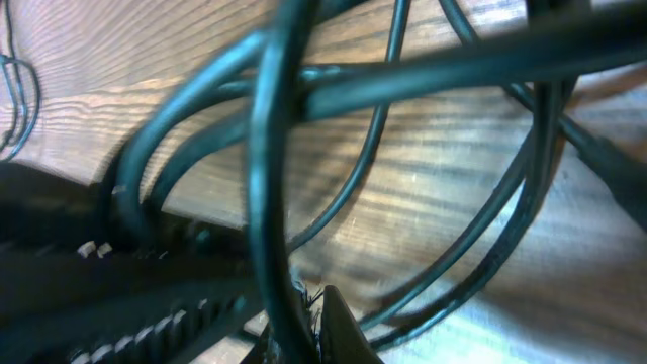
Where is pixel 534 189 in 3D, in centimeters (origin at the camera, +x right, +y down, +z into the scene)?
(5.5, 0.2, 8.3)

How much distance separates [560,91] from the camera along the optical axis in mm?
76

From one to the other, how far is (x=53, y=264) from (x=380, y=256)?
0.092 metres

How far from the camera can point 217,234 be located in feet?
0.333

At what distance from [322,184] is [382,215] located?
0.028 m

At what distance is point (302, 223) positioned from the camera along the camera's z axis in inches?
5.47

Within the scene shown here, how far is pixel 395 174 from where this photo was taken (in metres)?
0.110

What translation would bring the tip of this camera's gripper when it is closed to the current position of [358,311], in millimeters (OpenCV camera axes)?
(15, 15, 30)

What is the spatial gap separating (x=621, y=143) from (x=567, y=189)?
1.5 centimetres

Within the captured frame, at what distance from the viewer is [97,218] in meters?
0.086

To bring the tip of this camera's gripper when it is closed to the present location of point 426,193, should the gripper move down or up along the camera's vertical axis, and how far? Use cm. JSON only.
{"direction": "up", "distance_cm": 3.1}

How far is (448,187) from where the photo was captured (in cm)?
10.0

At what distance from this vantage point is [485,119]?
0.300ft

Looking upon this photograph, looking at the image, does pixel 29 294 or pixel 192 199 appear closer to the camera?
pixel 29 294

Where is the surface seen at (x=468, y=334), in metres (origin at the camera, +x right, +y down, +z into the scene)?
(0.045, 0.047, 0.099)

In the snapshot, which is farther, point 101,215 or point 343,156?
point 343,156

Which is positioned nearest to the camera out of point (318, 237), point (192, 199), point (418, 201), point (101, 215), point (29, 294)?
point (29, 294)

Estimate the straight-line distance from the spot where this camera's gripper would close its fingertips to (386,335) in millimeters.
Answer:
39

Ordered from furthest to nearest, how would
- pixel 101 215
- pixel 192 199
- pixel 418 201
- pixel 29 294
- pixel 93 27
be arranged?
1. pixel 93 27
2. pixel 192 199
3. pixel 418 201
4. pixel 101 215
5. pixel 29 294

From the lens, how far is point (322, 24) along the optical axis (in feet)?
0.404

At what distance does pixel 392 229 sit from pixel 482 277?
3.1 cm

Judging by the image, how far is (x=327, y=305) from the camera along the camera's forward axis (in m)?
0.077

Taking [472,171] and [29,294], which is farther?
[472,171]

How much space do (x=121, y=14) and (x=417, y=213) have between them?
0.825 feet

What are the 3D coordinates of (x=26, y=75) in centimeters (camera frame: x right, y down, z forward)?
(-38.0, -13.6, 42.0)

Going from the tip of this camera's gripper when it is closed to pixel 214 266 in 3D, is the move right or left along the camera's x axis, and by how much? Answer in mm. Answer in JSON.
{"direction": "left", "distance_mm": 29}
